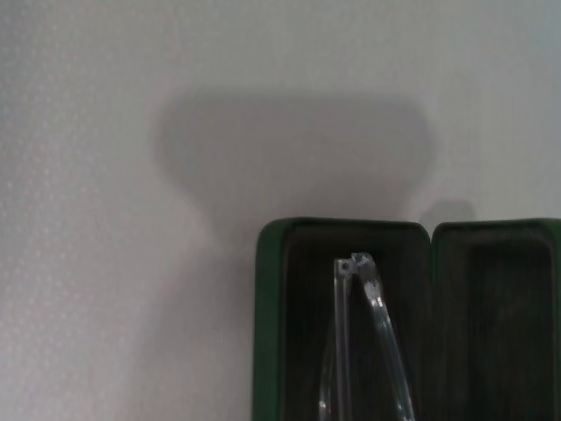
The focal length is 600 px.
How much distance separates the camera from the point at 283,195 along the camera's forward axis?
0.201m

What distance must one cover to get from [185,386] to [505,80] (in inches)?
6.69

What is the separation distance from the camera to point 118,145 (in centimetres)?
18.0

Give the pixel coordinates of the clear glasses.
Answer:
(343, 360)

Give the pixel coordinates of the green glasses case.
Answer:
(389, 260)

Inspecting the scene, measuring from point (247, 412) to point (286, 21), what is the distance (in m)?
0.129

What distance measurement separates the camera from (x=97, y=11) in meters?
0.176

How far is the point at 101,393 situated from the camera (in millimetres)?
175

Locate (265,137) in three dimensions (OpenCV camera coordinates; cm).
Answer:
(-0.5, -2.4, 19.7)

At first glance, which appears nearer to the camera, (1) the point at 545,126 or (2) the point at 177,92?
(2) the point at 177,92

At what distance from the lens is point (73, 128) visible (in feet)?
0.572

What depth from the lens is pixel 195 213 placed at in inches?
7.45

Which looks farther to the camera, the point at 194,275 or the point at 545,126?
the point at 545,126

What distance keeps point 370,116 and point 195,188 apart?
0.228 ft

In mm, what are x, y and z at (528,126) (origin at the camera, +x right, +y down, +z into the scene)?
(101, -34, 248)

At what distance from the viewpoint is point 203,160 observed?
7.47 inches

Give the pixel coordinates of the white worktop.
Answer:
[71, 160]

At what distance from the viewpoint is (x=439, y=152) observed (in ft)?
0.753

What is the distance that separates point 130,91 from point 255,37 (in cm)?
4.5

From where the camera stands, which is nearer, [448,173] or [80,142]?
[80,142]
